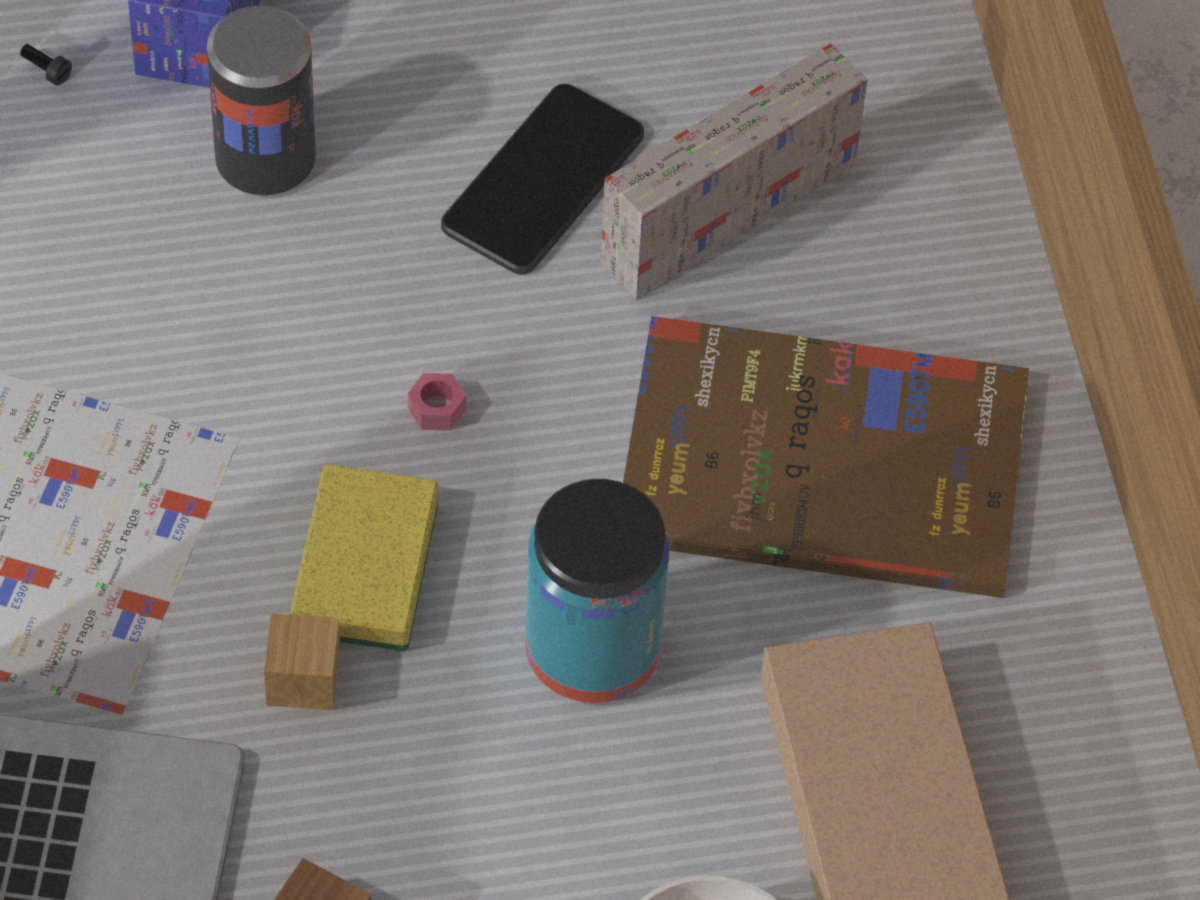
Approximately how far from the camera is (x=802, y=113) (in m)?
2.60

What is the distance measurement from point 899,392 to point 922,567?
0.428 ft

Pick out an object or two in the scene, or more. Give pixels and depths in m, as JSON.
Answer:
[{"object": "bolt", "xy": [50, 65], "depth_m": 2.696}, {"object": "book", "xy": [829, 455], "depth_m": 2.552}]

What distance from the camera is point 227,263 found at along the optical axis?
2.63 metres

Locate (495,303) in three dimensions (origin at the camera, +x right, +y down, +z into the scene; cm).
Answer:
(-6.7, -9.4, 262.3)

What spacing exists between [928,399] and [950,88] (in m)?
0.26

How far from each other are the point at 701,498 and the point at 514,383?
15.0cm

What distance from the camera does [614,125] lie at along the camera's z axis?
2.70 metres

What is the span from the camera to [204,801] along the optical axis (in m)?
2.40

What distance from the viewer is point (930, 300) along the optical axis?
103.79 inches

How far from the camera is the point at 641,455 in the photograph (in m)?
2.55

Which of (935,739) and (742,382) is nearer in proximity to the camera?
(935,739)

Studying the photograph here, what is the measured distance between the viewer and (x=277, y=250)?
8.664ft

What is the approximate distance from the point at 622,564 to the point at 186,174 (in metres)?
0.49

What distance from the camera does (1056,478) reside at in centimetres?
256.3

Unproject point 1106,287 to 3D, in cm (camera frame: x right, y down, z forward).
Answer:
(31.3, -10.0, 251.9)
